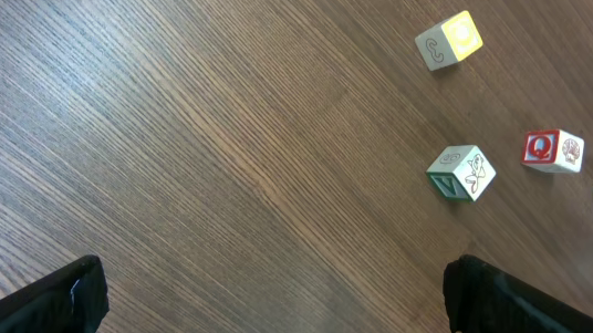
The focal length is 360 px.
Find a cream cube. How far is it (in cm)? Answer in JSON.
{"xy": [461, 173], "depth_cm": 25.8}
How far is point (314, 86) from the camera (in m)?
0.257
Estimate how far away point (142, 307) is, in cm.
21.4
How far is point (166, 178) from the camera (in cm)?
22.2
